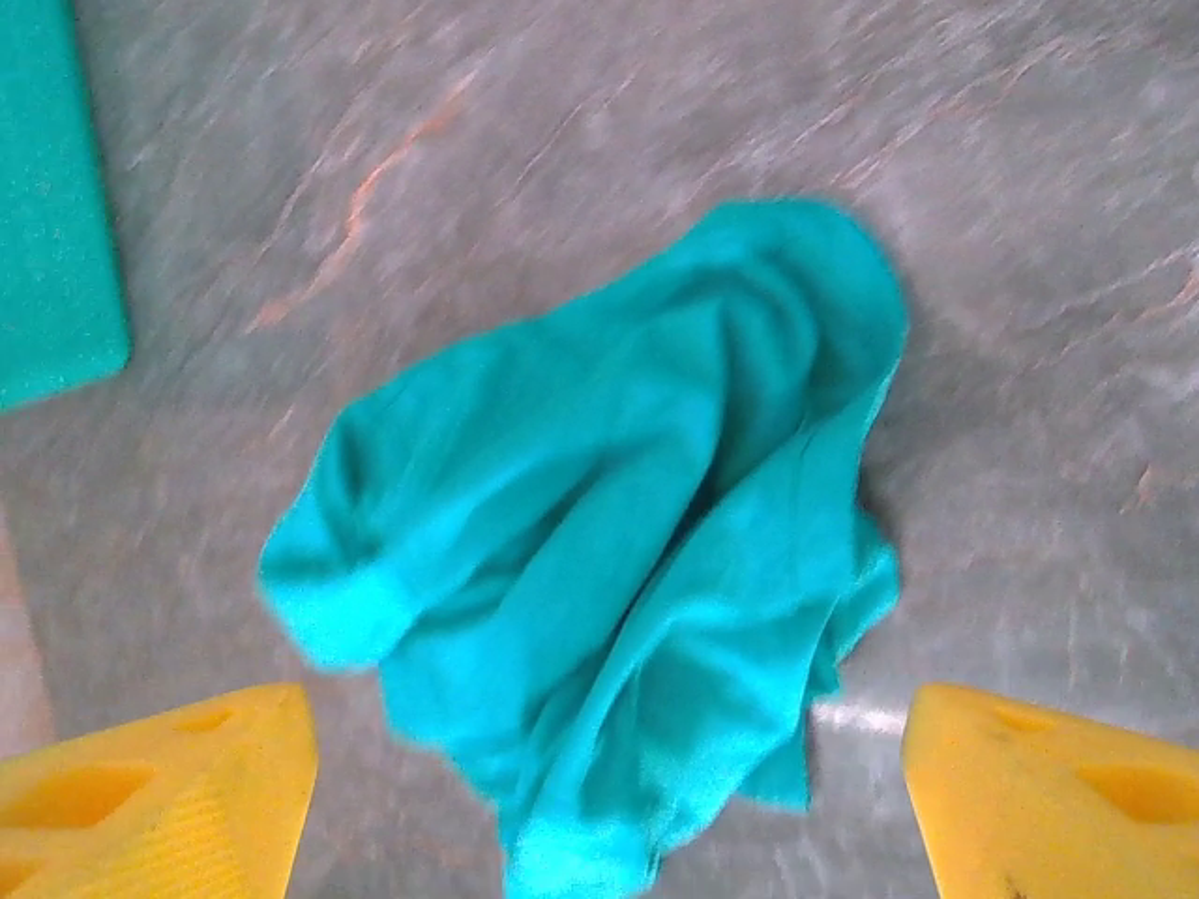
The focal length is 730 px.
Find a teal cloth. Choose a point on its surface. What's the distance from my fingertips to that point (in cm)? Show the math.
Where the fingertips would meet: at (610, 718), depth ≈ 9.3 cm
Teal cloth: at (589, 538), depth ≈ 20.9 cm
Forward = object depth - fingertip depth = 20.9 - 9.3 = 11.6 cm
Right of the fingertips ≈ -0.6 cm
Down from the fingertips ≈ -0.8 cm
Straight-line distance = sqrt(forward^2 + right^2 + down^2) = sqrt(11.6^2 + (-0.6)^2 + (-0.8)^2) = 11.6 cm
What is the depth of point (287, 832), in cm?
8.7
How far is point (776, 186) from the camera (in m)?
0.224
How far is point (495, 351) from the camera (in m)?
0.249
